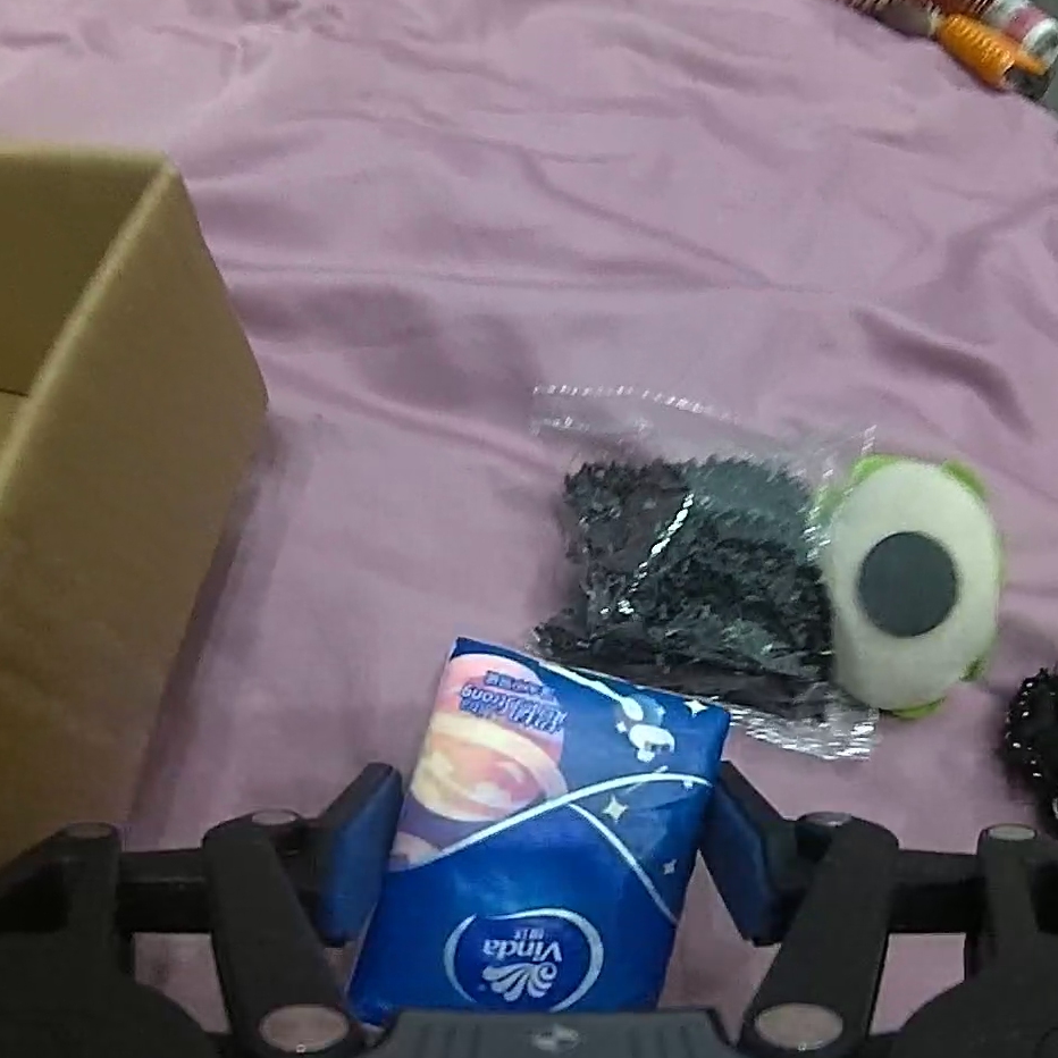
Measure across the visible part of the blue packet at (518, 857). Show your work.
Physical size ≈ 4.5 cm
Edges: (398, 825), (681, 902)
Size in pixels = √((681 − 398)² + (902 − 825)²) = 293 px
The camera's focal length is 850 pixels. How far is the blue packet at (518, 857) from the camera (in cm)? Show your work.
Distance from the camera = focal length × physical size / size in pixels = 850 × 4.5 / 293 = 13.1 cm
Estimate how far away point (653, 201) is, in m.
0.255
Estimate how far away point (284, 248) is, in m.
0.228
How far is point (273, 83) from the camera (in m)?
0.251
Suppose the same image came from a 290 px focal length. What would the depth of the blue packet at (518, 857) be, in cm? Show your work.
Distance from the camera = focal length × physical size / size in pixels = 290 × 4.5 / 293 = 4.5 cm
